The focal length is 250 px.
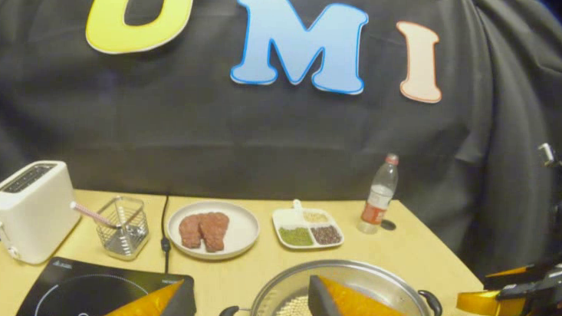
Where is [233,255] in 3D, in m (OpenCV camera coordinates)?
(-0.096, 0.234, 0.472)

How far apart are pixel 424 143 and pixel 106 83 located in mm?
1016

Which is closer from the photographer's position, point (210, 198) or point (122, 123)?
point (122, 123)

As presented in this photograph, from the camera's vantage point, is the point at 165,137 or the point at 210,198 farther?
the point at 210,198

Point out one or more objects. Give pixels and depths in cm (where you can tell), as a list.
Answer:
- divided dish (307,234): 57.4 cm
- water bottle (379,185)
- white toaster (27,211)
- cooktop (69,288): 22.8 cm
- pot (369,274): 37.6 cm
- wire basket (122,227)

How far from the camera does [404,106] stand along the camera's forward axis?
70.0 cm

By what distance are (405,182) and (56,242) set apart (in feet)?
3.514

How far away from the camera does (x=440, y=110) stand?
0.724 metres

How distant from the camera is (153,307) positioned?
91 millimetres

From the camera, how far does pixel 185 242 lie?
0.486 metres

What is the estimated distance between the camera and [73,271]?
0.876 ft

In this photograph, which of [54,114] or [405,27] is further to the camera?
[405,27]

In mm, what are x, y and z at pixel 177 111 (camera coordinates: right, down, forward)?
(-268, -144, 594)

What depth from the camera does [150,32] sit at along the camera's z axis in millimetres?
501

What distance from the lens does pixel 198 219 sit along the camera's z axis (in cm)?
57.3

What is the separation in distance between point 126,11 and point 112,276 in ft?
2.430

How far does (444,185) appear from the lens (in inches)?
33.33

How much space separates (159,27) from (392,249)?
893 mm
